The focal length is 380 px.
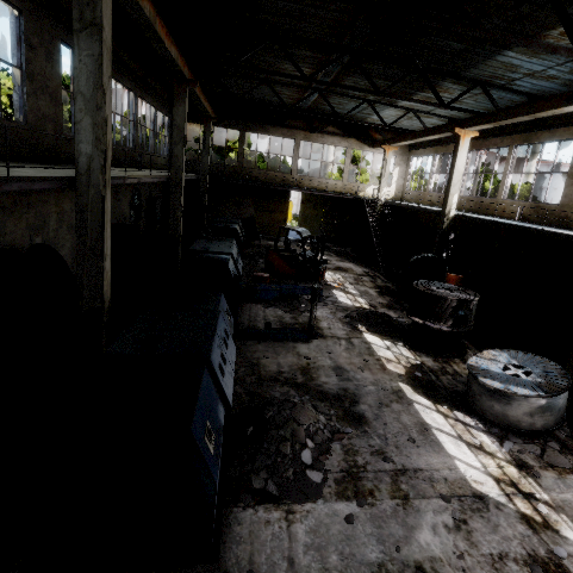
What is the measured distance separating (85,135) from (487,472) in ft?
30.8

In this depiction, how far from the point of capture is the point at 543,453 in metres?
7.13

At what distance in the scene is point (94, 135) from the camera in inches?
284

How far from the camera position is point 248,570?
4.68 m

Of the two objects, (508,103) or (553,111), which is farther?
(508,103)

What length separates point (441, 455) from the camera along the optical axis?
6858 millimetres

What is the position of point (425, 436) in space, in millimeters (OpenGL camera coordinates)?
(2765, -2949, -7365)

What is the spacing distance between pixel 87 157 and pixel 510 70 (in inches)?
574

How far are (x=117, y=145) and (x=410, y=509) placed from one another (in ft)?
57.1

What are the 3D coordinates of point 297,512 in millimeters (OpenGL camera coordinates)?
(176, -3186, -5489)

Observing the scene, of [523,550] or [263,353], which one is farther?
[263,353]

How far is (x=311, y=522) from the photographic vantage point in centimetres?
535

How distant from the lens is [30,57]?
402 inches

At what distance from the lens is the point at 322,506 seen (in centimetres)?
561

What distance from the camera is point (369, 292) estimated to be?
17387 millimetres

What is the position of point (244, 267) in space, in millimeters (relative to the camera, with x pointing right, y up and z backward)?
(-2013, 985, -19428)

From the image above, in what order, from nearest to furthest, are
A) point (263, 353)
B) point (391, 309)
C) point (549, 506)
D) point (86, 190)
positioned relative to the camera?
point (549, 506), point (86, 190), point (263, 353), point (391, 309)

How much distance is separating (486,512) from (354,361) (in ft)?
16.3

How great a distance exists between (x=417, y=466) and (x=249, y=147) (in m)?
50.5

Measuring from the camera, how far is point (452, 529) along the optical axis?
5.35m

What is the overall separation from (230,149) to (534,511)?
31.4 meters

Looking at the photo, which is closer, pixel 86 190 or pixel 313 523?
pixel 313 523

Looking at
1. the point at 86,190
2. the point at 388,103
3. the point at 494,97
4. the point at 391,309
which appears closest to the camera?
the point at 86,190
